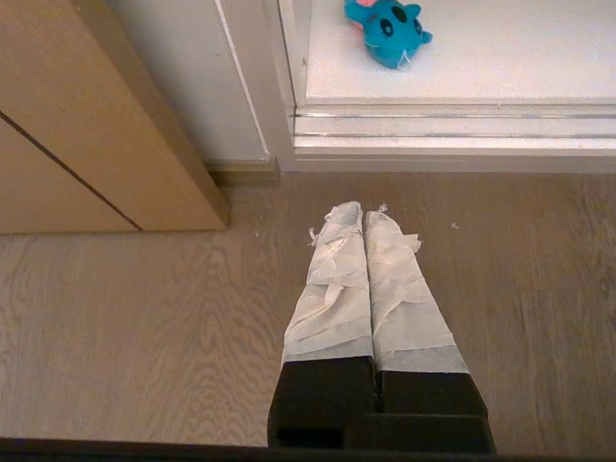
Q: Ranking point column 67, row 422 and the wooden cabinet seen at column 36, row 128 by distance from the camera, which comes out farther?
A: point column 67, row 422
Q: I'm wondering how far the wooden cabinet seen at column 36, row 128 is from point column 41, row 301. (in cm)
A: ~39.3 cm
Q: What's the camera depth reading for the bottom shelf seen at column 550, row 58? (in cm)
A: ~73.2 cm
Q: What is the depth value of point column 516, row 341? (in cm)
A: ~63.6 cm
Q: How much distance separates the camera from point column 41, row 301? (in cm)
A: ~72.8 cm
